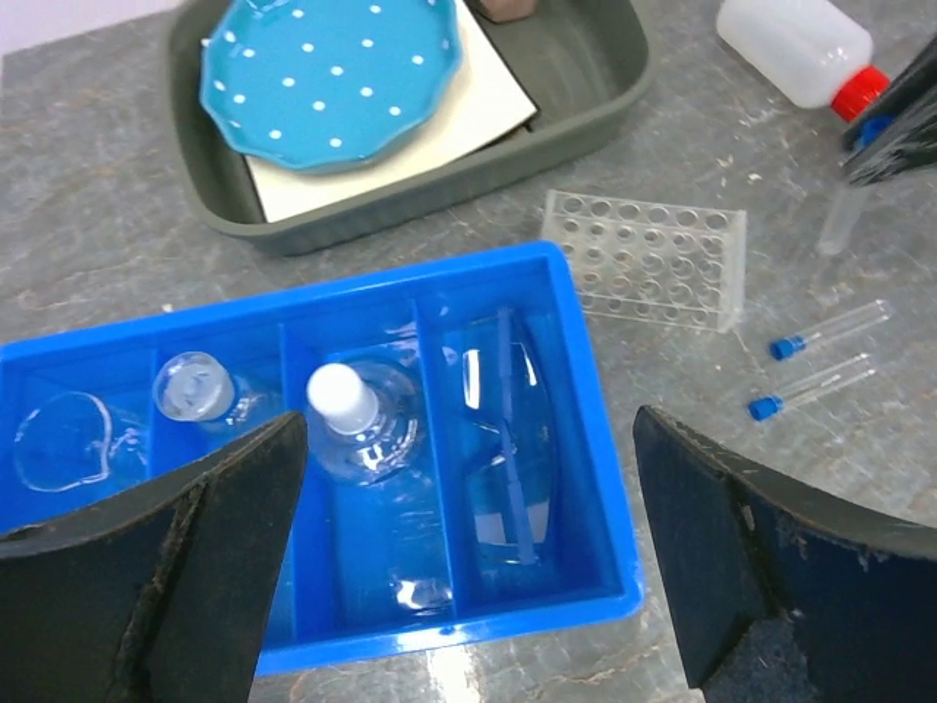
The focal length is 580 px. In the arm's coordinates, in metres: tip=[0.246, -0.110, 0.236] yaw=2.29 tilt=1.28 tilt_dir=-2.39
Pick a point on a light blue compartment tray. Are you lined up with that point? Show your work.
Light blue compartment tray: at (391, 545)
Going straight down, the gripper lands at: (508, 523)
Gap right in the picture ≈ -0.074 m
Gap up in the picture ≈ -0.011 m
Picture right, in the arm's axes = (cos(yaw), sin(yaw)) = (cos(2.29), sin(2.29)) = (-0.659, 0.752)
Picture up, in the arm's axes = (-sin(yaw), cos(yaw)) = (-0.752, -0.659)
Move = gap right * picture right + gap up * picture up = -0.074 * (-0.659, 0.752) + (-0.011) * (-0.752, -0.659) = (0.057, -0.048) m
Goal = tip + move = (0.246, -0.110) + (0.057, -0.048) = (0.303, -0.158) m
Length of the move = sqrt(0.057^2 + (-0.048)^2) = 0.075 m
Lined up (within 0.02 m)? 0.075 >= 0.02, so no
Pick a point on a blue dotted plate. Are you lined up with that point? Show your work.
Blue dotted plate: at (314, 84)
Going straight down, the gripper lands at: (508, 523)
Gap right in the picture ≈ -0.136 m
Gap up in the picture ≈ 0.313 m
Picture right, in the arm's axes = (cos(yaw), sin(yaw)) = (cos(2.29), sin(2.29)) = (-0.659, 0.752)
Picture up, in the arm's axes = (-sin(yaw), cos(yaw)) = (-0.752, -0.659)
Move = gap right * picture right + gap up * picture up = -0.136 * (-0.659, 0.752) + 0.313 * (-0.752, -0.659) = (-0.146, -0.309) m
Goal = tip + move = (0.246, -0.110) + (-0.146, -0.309) = (0.100, -0.419) m
Length of the move = sqrt((-0.146)^2 + (-0.309)^2) = 0.342 m
Lined up (within 0.02 m)? 0.342 >= 0.02, so no
